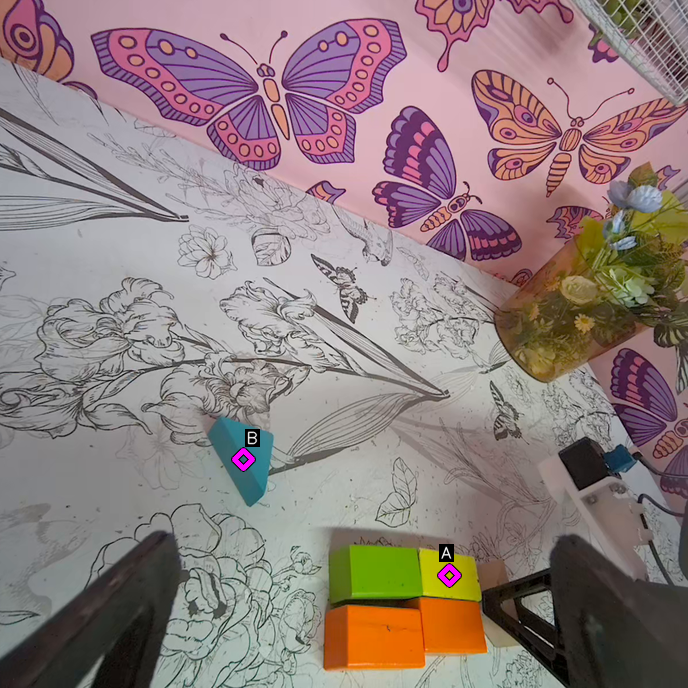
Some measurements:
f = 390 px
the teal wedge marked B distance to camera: 260 millimetres
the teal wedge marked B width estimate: 39 millimetres
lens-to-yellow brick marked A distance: 299 millimetres
